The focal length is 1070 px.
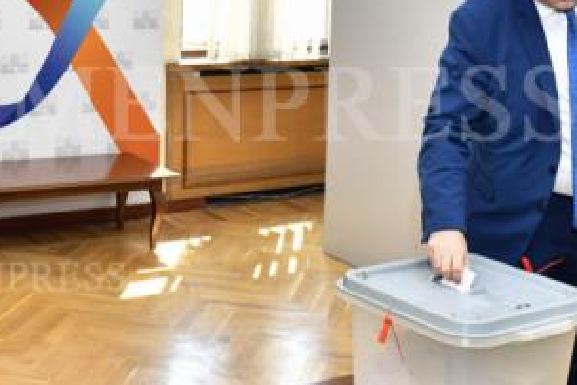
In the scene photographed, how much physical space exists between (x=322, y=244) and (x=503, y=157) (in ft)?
10.7

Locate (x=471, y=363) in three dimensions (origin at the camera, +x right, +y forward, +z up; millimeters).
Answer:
(362, 2193, -337)

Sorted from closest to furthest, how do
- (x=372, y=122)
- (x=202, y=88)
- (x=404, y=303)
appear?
1. (x=404, y=303)
2. (x=372, y=122)
3. (x=202, y=88)

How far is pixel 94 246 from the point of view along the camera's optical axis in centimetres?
568

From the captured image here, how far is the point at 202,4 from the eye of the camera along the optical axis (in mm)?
6439

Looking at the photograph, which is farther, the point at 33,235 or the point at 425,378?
the point at 33,235

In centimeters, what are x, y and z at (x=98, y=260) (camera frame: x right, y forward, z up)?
(-97, 544, -34)

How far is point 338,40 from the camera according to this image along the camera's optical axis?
5.33 metres

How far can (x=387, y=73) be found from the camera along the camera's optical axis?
504 cm

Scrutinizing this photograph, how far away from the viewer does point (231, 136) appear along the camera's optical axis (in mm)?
6648

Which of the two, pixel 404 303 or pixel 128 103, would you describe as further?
pixel 128 103

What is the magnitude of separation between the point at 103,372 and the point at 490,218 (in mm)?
1952

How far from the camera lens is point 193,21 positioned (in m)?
6.49

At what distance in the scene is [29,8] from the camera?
221 inches

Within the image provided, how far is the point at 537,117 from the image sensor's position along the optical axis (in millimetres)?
2464

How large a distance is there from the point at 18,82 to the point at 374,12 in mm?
1970

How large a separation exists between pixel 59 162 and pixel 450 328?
155 inches

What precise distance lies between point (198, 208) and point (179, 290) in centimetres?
163

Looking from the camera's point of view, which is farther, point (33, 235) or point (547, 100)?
point (33, 235)

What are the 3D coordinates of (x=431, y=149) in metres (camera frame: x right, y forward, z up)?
(0.33, 2.50, 0.10)

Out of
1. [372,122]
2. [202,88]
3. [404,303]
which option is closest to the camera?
[404,303]

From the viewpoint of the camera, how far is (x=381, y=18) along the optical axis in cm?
504

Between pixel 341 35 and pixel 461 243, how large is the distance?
10.1ft
